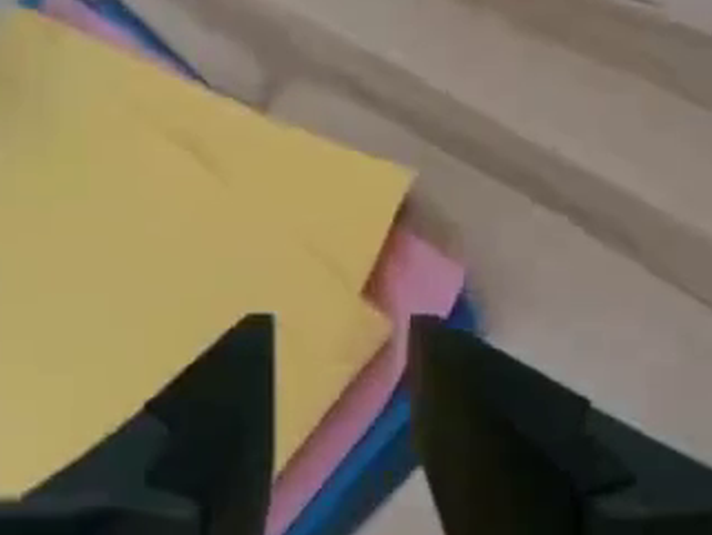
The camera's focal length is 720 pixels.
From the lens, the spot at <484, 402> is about 80 mm away.
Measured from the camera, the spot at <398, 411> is 171 mm away.
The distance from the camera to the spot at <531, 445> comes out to 70 mm.
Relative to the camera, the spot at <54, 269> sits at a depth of 232 mm.
